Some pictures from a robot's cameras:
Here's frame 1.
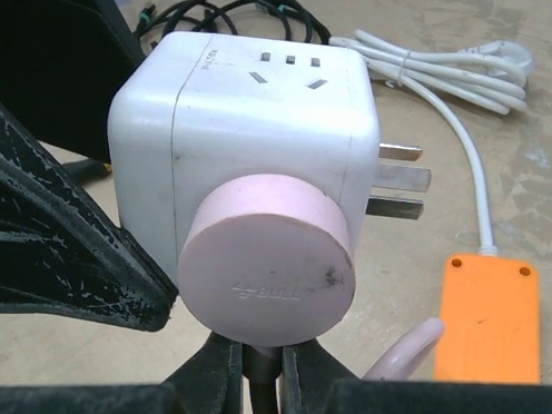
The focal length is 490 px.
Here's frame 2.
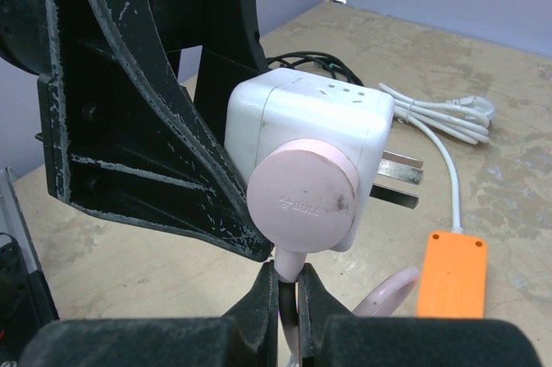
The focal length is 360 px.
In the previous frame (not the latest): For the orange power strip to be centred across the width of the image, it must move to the left.
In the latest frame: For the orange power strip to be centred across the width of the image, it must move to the left.
